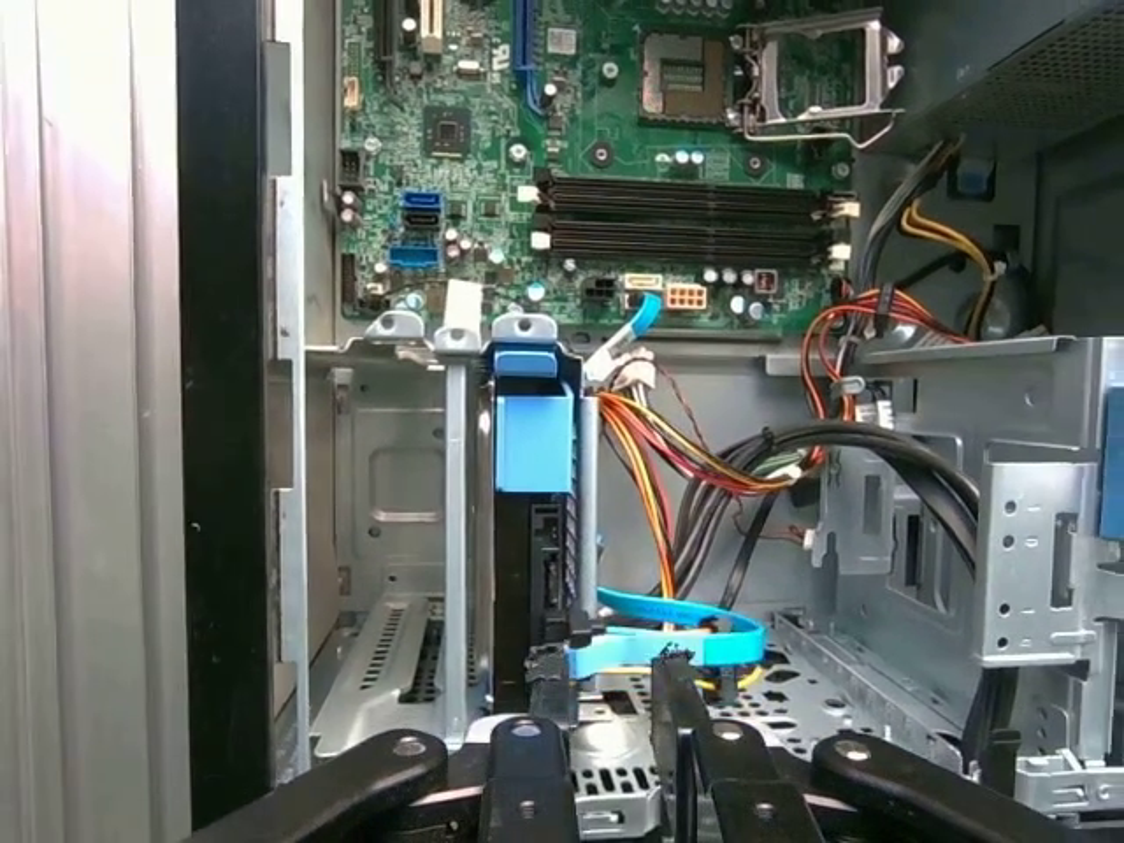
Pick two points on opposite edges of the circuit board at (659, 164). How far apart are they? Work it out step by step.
Real span ≈ 24.2 cm
Endpoints: (341, 158), (849, 168)
Apparent span = √((849 - 341)² + (168 - 158)²) = 508 px
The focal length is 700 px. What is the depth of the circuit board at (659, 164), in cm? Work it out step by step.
Distance from the camera = focal length · real span / apparent span = 700 · 24.2 / 508 = 33.3 cm
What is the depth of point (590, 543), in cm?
20.1
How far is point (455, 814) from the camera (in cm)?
9.9
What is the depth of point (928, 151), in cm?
34.4
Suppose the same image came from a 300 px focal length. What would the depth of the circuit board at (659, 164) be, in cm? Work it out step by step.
Distance from the camera = focal length · real span / apparent span = 300 · 24.2 / 508 = 14.3 cm
